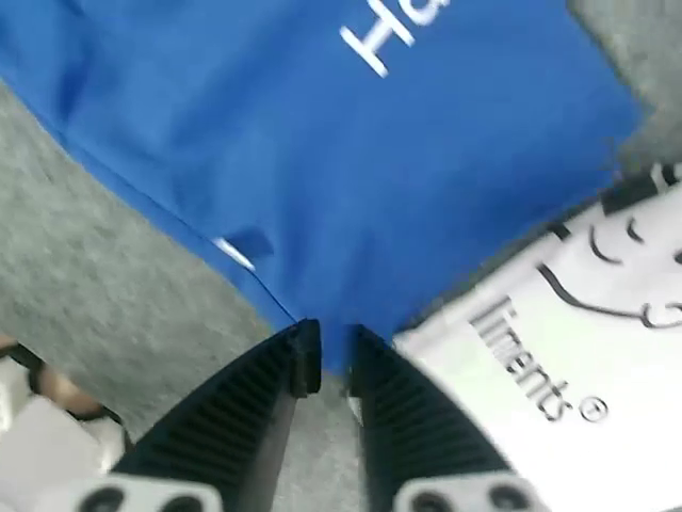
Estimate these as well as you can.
Prompt: the spot at x=137, y=394 further from lens than the blue shirt near x=373, y=160
Response: Yep.

Prompt: Give the 3D distance separating the white printed shirt near x=554, y=353 and the blue shirt near x=373, y=160.
Response: Just about 0.117 metres.

Prompt: camera to the white printed shirt near x=554, y=353 distance pls
Response: About 0.213 metres.

Prompt: How far away from the viewer does the spot at x=179, y=249 sit?
Response: Maybe 0.210 metres.

Prompt: How far away does the spot at x=113, y=353 sit from the point where this was shot?
Response: 0.232 metres or so.

Prompt: Which of the two, the spot at x=580, y=107 or the spot at x=188, y=347, is further from the camera?
Response: The spot at x=188, y=347.

Prompt: Tell me the distance from the camera to the spot at x=281, y=200.
Response: It's about 0.198 metres away.

Prompt: how far the spot at x=281, y=200 from the spot at x=179, y=249
Response: Close to 0.052 metres.

